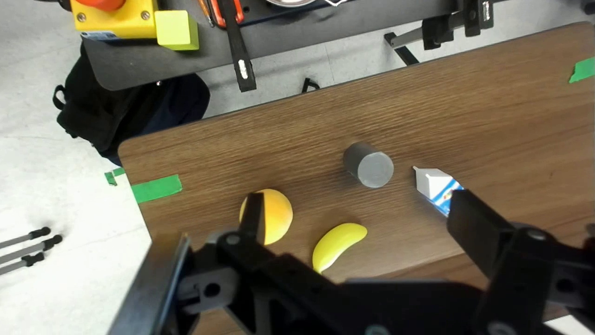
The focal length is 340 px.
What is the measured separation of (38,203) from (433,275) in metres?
1.25

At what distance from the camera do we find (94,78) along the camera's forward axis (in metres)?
0.81

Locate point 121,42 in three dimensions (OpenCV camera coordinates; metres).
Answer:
(-0.198, -0.141, 0.380)

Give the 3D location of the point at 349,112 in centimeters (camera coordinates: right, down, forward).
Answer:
(6.5, -7.3, 43.8)

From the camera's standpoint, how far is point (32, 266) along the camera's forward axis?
1.20 metres

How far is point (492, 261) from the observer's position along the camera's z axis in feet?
0.42

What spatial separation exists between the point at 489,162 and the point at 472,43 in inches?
34.86

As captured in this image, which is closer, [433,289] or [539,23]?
[433,289]

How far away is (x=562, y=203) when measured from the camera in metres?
0.51

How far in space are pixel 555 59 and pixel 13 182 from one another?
1455mm

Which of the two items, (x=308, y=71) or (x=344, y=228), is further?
(x=308, y=71)

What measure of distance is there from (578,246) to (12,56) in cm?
147.2

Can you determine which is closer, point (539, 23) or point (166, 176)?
point (166, 176)

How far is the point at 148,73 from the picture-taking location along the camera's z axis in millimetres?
393

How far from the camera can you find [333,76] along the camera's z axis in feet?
3.81

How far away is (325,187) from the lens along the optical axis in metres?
0.46

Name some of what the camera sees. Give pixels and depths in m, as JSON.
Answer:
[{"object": "black bench", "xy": [302, 33], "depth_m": 0.397}, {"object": "cylinder", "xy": [370, 165], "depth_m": 0.397}]

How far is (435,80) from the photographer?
439 millimetres
